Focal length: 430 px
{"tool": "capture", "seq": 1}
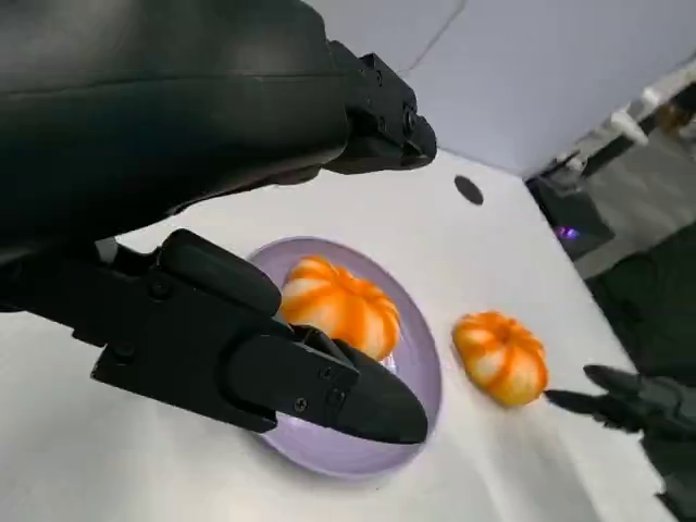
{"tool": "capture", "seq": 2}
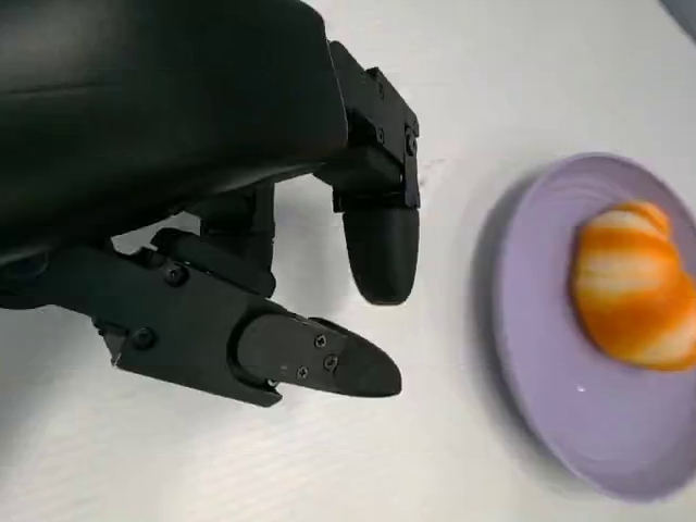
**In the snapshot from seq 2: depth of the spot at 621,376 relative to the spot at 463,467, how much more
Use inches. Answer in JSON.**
{"estimate_in": 2.0}

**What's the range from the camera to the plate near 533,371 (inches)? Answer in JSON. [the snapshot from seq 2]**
{"estimate_in": 9.7}

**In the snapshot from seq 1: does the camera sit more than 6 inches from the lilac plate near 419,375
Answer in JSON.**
{"estimate": true}

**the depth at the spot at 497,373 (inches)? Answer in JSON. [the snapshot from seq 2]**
{"estimate_in": 9.4}

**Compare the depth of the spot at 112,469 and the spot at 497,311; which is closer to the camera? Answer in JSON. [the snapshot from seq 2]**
{"estimate": "spot at 112,469"}

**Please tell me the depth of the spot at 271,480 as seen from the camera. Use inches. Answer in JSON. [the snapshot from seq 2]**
{"estimate_in": 7.3}

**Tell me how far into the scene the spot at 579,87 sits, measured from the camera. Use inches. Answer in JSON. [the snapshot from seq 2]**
{"estimate_in": 11.9}

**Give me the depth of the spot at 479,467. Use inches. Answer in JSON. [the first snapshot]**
{"estimate_in": 14.5}

